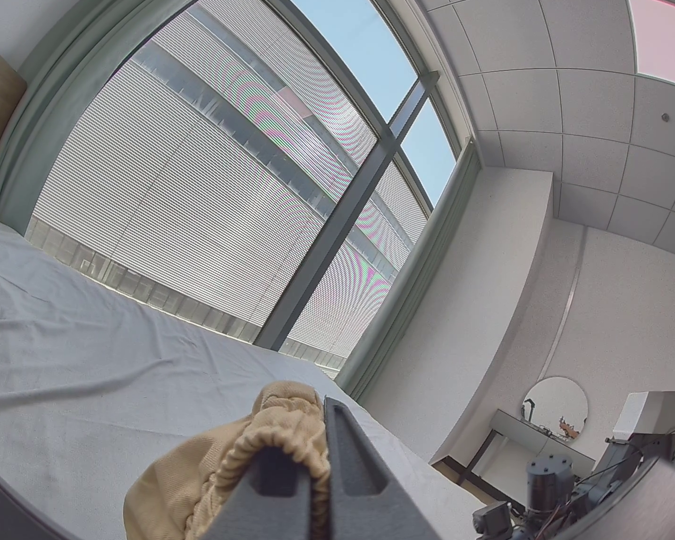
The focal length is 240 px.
more distant of the point at column 268, row 82 / the point at column 475, row 403:
The point at column 475, row 403.
more distant of the point at column 493, row 261 / the point at column 152, row 334:
The point at column 493, row 261.
more distant of the point at column 297, row 213 / the point at column 359, row 257:
The point at column 359, row 257.
the point at column 342, row 165 z-depth:
5.1 feet.
the point at column 475, row 403 to the point at column 297, row 213 straight line:
6.9 feet.
